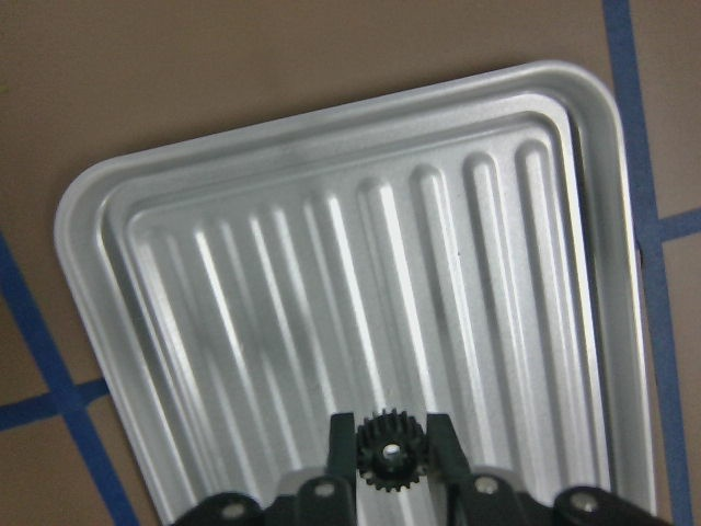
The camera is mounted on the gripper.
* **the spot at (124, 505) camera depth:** 8.3 in.
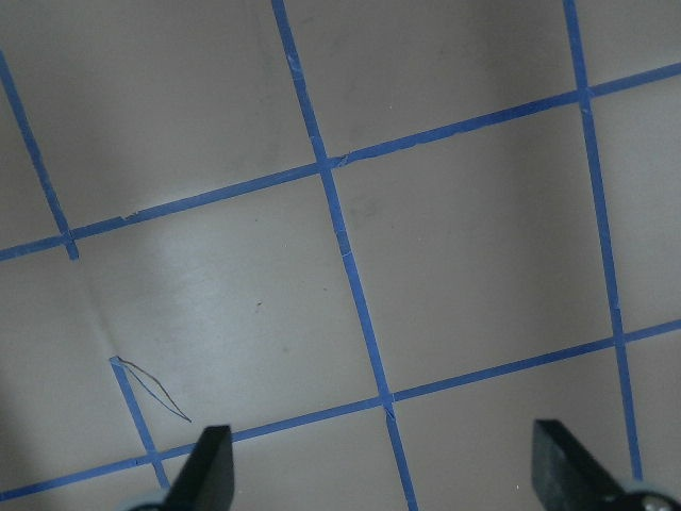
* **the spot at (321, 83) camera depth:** 17.0 in.
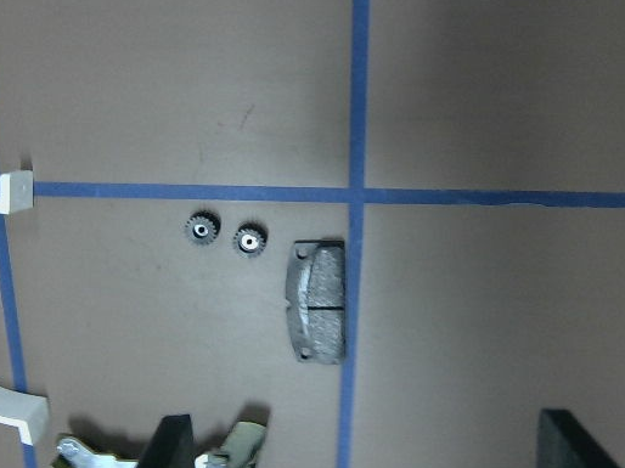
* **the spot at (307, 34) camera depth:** 13.3 in.
